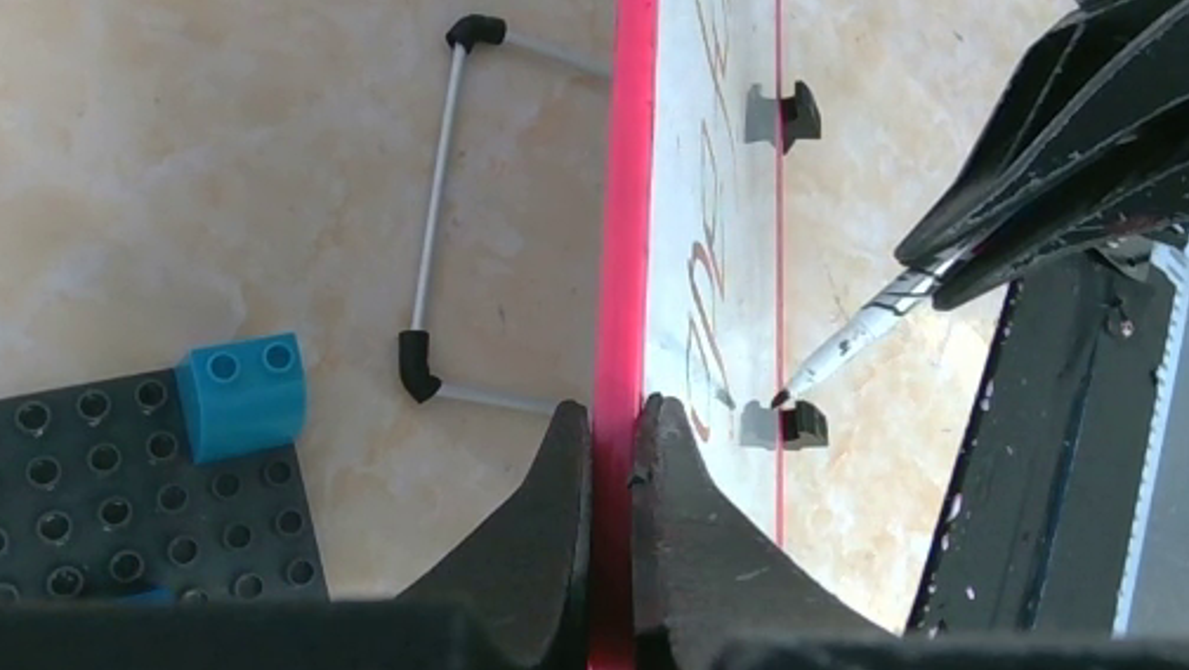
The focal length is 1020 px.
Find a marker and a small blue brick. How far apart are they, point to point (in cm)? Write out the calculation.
Marker: at (907, 291), depth ≈ 28.9 cm
Small blue brick: at (239, 376), depth ≈ 29.6 cm
Difference across the image ≈ 19.4 cm
Depth difference = 29.6 - 28.9 = 0.7 cm
Straight-line distance = √(difference across the image² + depth difference²) = √(19.4² + 0.7²) = 19.4 cm
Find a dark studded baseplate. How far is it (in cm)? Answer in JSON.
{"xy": [17, 498], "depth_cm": 28.7}
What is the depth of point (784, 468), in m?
0.439
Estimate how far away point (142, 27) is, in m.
0.347
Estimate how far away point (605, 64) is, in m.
0.441
